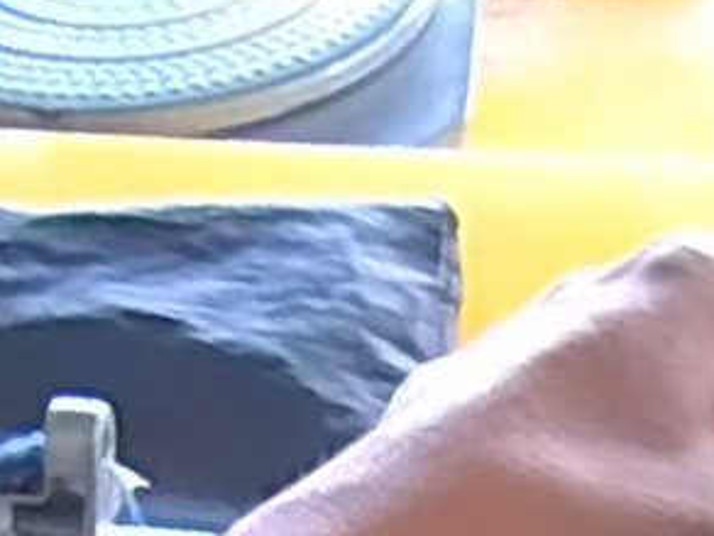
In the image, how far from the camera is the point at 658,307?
0.343m

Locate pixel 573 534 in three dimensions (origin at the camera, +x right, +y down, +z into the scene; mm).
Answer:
(37, 45, 314)

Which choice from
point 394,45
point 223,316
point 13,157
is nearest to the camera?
point 223,316

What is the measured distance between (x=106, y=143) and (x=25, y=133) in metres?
0.038

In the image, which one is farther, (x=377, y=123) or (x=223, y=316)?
(x=377, y=123)

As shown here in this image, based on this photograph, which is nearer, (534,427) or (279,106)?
(534,427)

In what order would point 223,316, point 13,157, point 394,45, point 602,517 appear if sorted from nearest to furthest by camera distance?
point 602,517
point 223,316
point 13,157
point 394,45

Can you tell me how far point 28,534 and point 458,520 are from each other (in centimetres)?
16.4

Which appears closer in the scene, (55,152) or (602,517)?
(602,517)

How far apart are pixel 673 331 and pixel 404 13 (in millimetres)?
619

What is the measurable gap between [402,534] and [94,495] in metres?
0.151

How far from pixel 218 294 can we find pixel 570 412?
0.343 meters

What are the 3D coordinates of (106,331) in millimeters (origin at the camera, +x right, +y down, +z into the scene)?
(-91, 23, 645)

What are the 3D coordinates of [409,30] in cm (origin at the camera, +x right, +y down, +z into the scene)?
(2.7, -12.4, 93.2)

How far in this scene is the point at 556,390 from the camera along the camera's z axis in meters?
0.327

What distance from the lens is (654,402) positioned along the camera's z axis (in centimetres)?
33.3

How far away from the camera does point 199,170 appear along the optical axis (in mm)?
837

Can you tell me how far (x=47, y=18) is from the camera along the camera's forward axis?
36.45 inches

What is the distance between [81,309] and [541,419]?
359 mm

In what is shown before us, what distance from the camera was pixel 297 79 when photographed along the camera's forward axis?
0.887m

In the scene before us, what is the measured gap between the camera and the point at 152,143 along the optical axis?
840 millimetres

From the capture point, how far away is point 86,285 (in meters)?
0.666

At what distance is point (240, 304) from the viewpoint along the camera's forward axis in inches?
25.53
